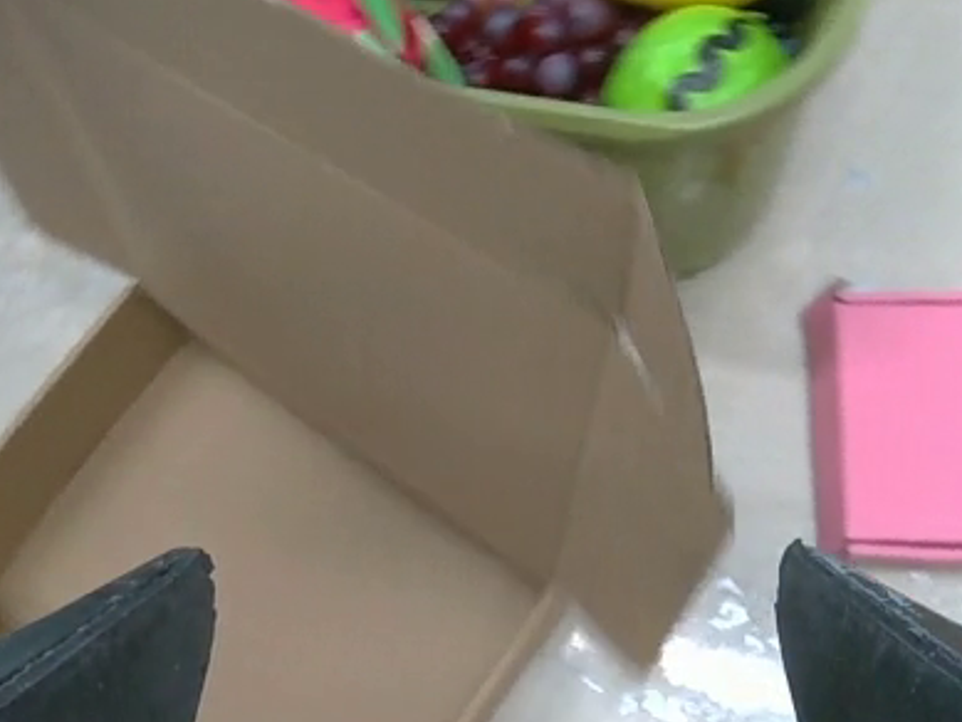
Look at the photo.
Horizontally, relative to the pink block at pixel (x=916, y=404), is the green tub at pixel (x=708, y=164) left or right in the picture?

left

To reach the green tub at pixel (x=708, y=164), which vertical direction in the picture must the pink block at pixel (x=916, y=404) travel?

up

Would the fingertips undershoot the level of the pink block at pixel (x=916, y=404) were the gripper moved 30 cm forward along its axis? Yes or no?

no

